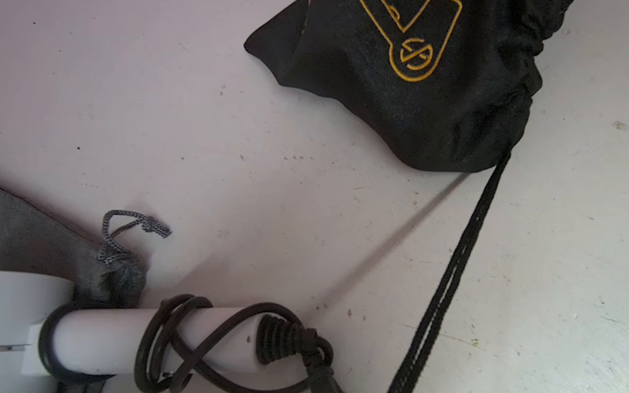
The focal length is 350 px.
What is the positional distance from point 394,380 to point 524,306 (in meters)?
0.08

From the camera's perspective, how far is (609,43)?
20.4 centimetres

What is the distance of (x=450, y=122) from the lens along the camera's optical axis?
0.18 metres

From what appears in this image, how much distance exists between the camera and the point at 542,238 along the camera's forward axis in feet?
0.60

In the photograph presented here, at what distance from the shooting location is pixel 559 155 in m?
0.19

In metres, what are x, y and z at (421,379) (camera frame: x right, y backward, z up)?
(0.060, -0.183, -0.096)

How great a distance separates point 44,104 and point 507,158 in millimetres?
366

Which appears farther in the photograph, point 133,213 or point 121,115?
point 121,115

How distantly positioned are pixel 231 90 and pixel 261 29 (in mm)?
47

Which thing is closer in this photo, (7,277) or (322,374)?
(322,374)

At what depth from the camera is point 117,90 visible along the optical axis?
0.33 m

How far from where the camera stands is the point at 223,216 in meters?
0.26

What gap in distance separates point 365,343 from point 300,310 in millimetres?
45

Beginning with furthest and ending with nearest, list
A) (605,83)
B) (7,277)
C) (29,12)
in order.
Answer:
(29,12) > (7,277) > (605,83)

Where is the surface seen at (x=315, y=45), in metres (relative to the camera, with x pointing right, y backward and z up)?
(0.003, -0.218, 0.081)

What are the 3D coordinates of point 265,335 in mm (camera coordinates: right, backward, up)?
(-24, -188, -68)

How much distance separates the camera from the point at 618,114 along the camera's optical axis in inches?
7.46

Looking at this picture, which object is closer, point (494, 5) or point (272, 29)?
point (494, 5)

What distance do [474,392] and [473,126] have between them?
0.14 metres

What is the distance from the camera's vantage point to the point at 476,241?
7.70 inches

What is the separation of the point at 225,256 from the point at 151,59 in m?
0.17

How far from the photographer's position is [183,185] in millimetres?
277

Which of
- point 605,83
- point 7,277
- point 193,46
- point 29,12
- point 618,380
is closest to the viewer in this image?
point 618,380
